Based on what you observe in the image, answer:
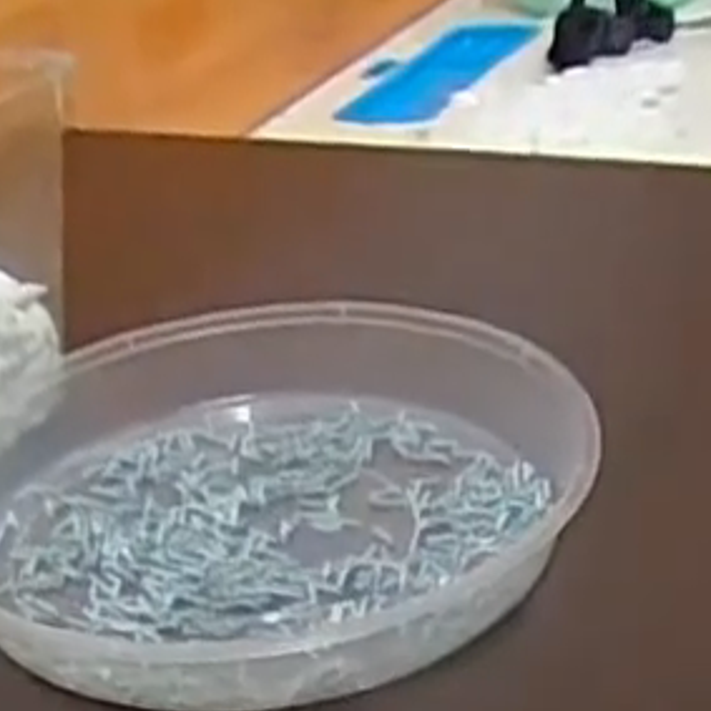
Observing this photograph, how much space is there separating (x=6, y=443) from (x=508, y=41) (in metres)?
1.050

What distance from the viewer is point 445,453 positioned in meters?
0.582

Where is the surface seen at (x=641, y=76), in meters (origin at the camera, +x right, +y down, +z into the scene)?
(0.246, -0.239, 1.364)

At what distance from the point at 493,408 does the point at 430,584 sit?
12.5 centimetres

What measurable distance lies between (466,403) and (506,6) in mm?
1126

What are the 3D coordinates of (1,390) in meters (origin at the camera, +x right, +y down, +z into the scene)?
(-0.140, 0.014, 0.597)

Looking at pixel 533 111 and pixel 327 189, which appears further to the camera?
pixel 533 111

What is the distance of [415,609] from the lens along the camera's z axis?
485mm

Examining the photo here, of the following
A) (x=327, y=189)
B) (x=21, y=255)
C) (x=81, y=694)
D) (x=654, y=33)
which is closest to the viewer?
(x=81, y=694)

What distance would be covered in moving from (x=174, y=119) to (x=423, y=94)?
402 mm

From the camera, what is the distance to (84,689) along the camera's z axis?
0.465 m

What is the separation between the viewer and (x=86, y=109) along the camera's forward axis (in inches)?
64.92

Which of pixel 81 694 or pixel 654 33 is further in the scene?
pixel 654 33

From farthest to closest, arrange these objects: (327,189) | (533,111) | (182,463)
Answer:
(533,111), (327,189), (182,463)

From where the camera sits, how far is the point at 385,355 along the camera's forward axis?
2.035 ft

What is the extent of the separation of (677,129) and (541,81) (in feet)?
0.435

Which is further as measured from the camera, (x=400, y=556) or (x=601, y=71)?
(x=601, y=71)

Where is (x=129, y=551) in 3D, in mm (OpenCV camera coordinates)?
(-81, 70, 537)

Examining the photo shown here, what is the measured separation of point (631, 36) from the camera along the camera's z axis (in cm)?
146.5

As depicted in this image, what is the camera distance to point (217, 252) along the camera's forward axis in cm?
103.6

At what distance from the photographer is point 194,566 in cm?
52.6

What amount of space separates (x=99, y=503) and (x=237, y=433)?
6.8 centimetres

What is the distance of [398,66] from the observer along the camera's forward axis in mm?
1518
